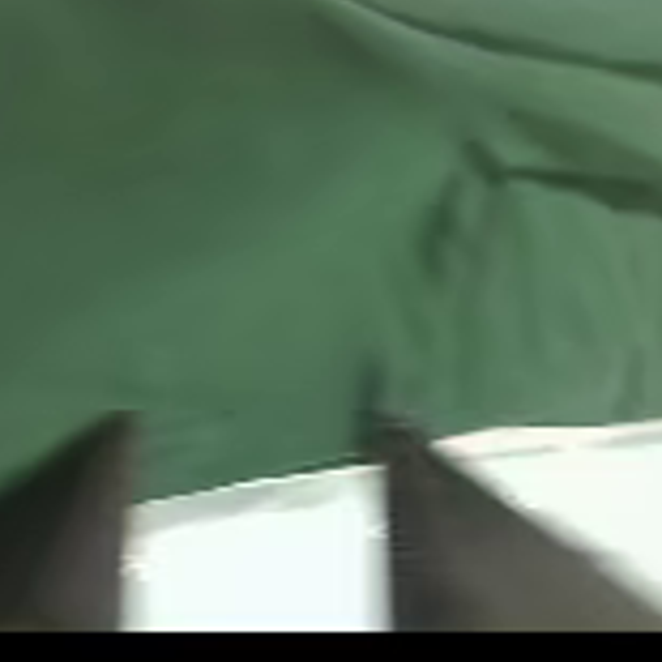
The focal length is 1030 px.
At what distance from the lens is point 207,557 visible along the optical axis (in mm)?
295

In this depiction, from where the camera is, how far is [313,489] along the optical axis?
0.315 meters

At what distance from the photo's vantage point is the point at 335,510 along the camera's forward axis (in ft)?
1.050

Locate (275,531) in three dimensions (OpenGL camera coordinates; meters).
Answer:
(-0.017, -0.060, -0.308)

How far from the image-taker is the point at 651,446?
0.414 m

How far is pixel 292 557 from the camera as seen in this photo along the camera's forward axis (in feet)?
1.026

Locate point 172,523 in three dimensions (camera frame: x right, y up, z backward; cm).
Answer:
(-4.4, -5.4, -28.8)

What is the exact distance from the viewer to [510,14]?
1.090 ft

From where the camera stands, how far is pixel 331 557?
1.055 feet

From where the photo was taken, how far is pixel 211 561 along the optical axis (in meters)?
0.297

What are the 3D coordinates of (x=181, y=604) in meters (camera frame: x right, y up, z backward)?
(-0.042, -0.077, -0.292)

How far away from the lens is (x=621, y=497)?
40.6cm
